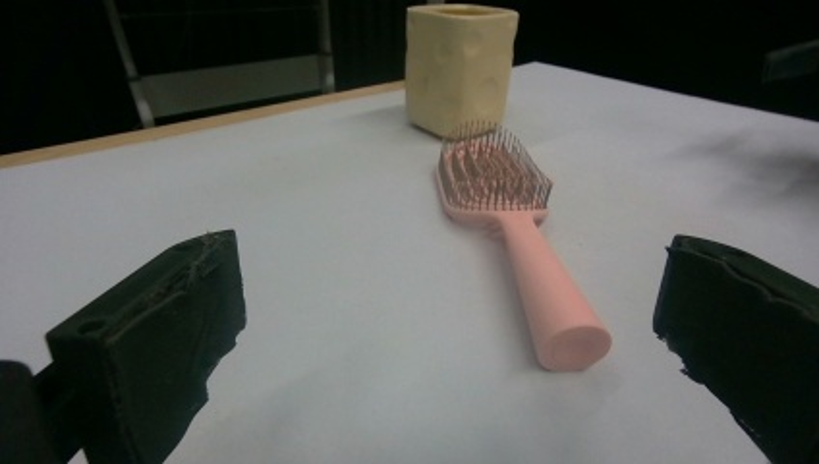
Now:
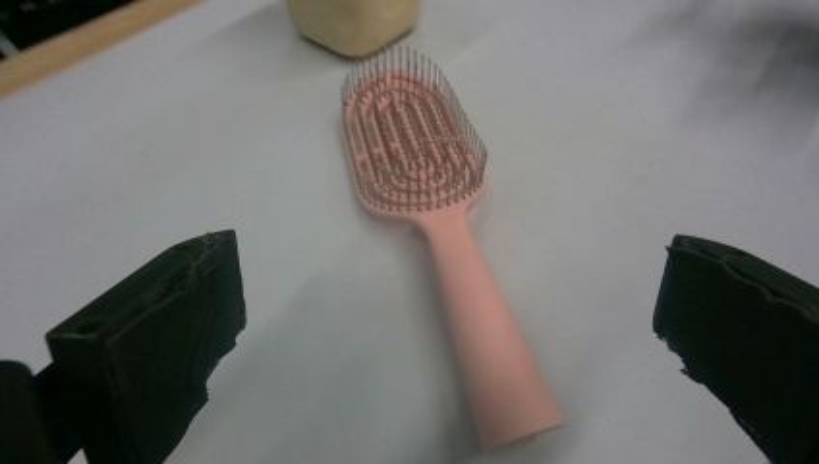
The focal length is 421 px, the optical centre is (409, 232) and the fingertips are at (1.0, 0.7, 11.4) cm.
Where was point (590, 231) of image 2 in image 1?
[637, 255]
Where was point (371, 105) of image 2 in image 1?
[462, 157]
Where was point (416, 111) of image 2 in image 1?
[497, 160]
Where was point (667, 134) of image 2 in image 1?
[704, 208]
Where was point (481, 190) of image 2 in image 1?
[546, 211]
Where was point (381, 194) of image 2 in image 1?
[464, 202]
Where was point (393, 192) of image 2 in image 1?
[474, 201]
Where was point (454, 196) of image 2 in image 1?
[524, 208]
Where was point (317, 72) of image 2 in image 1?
[420, 145]
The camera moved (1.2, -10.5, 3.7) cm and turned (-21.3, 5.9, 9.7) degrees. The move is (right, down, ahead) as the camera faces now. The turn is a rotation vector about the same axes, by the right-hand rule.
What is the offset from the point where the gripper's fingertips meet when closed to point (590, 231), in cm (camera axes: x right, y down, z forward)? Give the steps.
In image 1: (637, 255)
Lens distortion: small
Without the rotation = (637, 255) rotated by (21.3, -5.9, -9.7) degrees = (584, 60)
Shift in y = 60 - 231 = -171 px
Pixels from centre = 60 - 232 = -172 px
Depth = (focal length · move down - pixels from centre · move ahead) / shift = (421 · (-10.5) - (-172) · 3.7) / (-171) = (-4420.5 - (-636.4)) / (-171) = -3784.1 / (-171) = 22.1 cm
Right of the camera = (x - centre x) · depth / focal length = (590 - 409) · 22.1 / 421 = 9.5 cm
Down from the camera = (y - centre y) · depth / focal length = (231 - 232) · 22.1 / 421 = -0.1 cm
From the fingertips = (right, down, depth) - fingertips = (9.5, -0.1, 22.1) - (1.0, 0.7, 11.4) = (8.5, -0.8, 10.7) cm
Between the fingers? no
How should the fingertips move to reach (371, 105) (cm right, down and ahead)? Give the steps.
In image 1: (462, 157)
Lens distortion: small
Without the rotation = (462, 157) rotated by (21.3, -5.9, -9.7) degrees = (393, -29)
Shift in y = -29 - 105 = -134 px
Pixels from centre = -29 - 232 = -261 px
Depth = (focal length · move down - pixels from centre · move ahead) / shift = (421 · (-10.5) - (-261) · 3.7) / (-134) = (-4420.5 - (-965.7)) / (-134) = -3454.8 / (-134) = 25.8 cm
Right of the camera = (x - centre x) · depth / focal length = (371 - 409) · 25.8 / 421 = -2.3 cm
Down from the camera = (y - centre y) · depth / focal length = (105 - 232) · 25.8 / 421 = -7.8 cm
From the fingertips = (right, down, depth) - fingertips = (-2.3, -7.8, 25.8) - (1.0, 0.7, 11.4) = (-3.3, -8.5, 14.4) cm
Between the fingers? no
